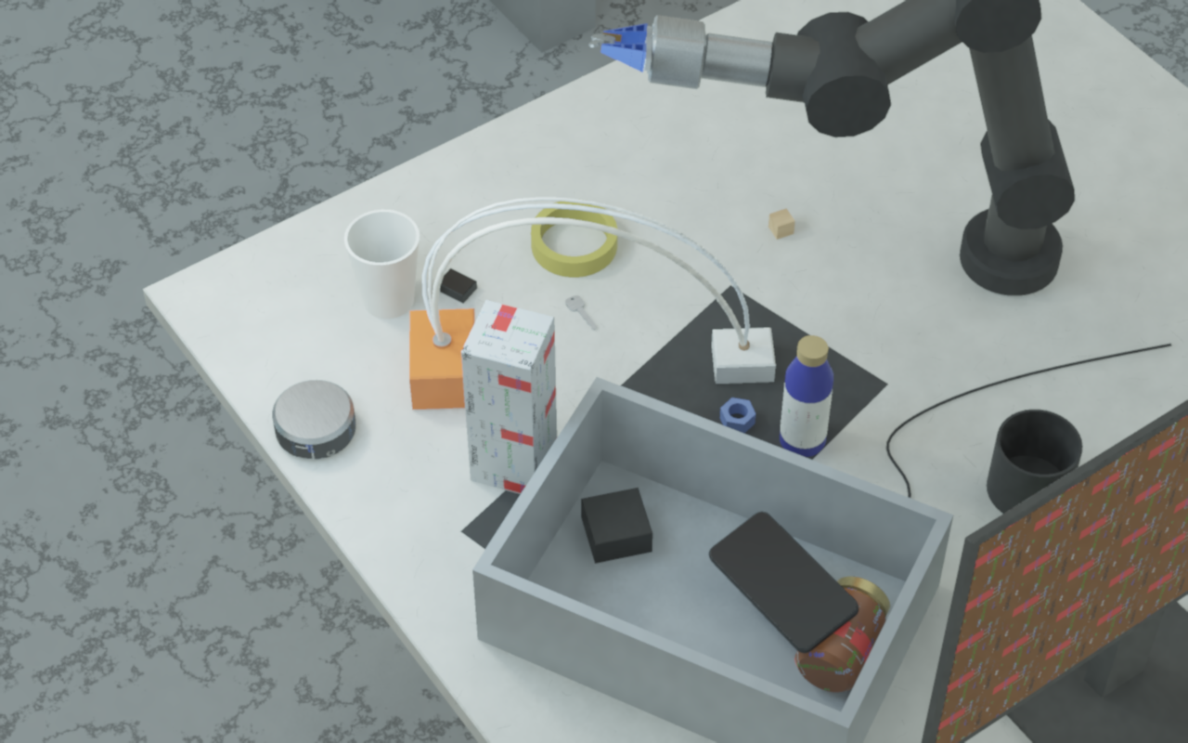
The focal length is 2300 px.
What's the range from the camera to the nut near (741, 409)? 2.42 m.
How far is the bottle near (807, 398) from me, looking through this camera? 2.31 m.
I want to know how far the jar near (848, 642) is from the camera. 2.17 m.
